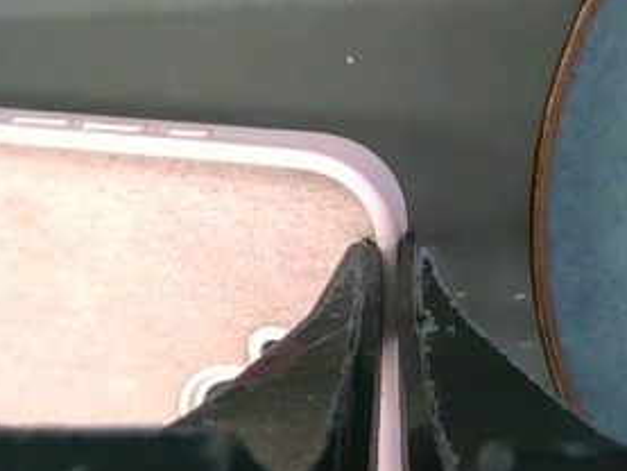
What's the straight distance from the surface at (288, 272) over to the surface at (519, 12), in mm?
Roughly 77 mm

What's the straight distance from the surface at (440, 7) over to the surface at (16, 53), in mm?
Roughly 95 mm

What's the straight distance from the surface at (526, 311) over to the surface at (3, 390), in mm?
Roughly 117 mm

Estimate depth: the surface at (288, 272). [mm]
Roughly 169 mm

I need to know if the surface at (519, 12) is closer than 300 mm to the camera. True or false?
True

